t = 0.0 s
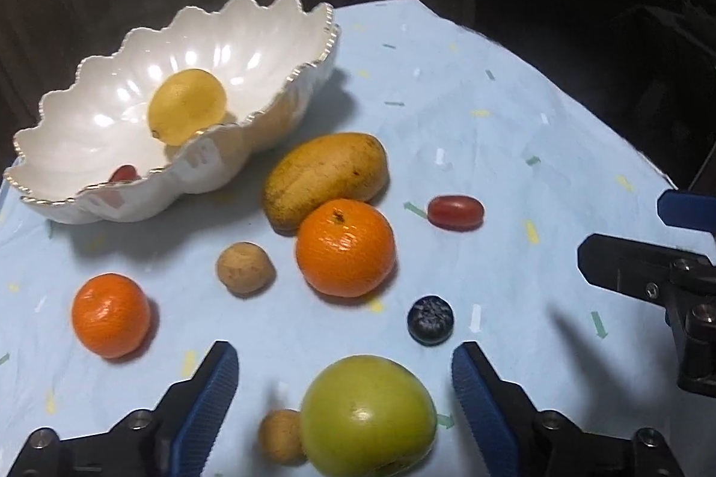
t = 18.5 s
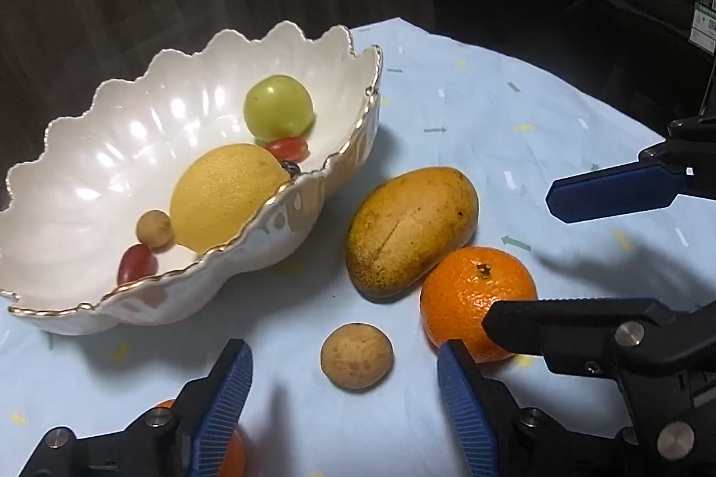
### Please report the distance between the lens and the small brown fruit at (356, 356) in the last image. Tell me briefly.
It's 13.0 cm away.

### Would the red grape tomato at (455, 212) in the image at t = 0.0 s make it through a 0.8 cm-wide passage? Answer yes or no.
no

